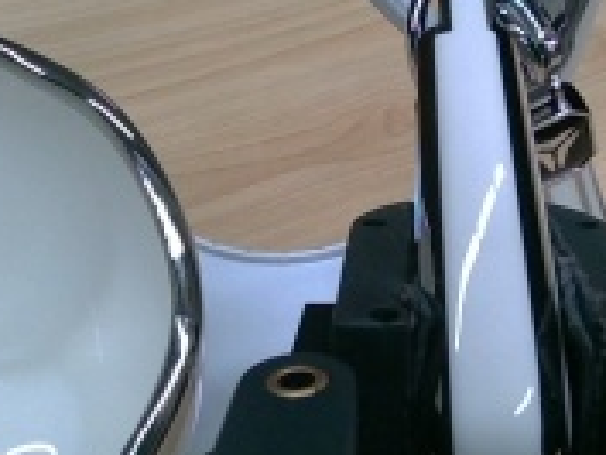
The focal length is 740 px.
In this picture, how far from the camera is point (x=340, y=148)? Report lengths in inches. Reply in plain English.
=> 10.4 inches or so.
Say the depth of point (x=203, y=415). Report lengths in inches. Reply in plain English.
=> Close to 7.4 inches.
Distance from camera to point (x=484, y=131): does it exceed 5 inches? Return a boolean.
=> False
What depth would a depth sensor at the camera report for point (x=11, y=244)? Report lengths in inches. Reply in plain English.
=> Close to 6.9 inches.
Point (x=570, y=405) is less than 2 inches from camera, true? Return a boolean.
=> False
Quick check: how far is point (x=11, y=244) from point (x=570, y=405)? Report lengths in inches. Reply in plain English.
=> Around 5.4 inches.
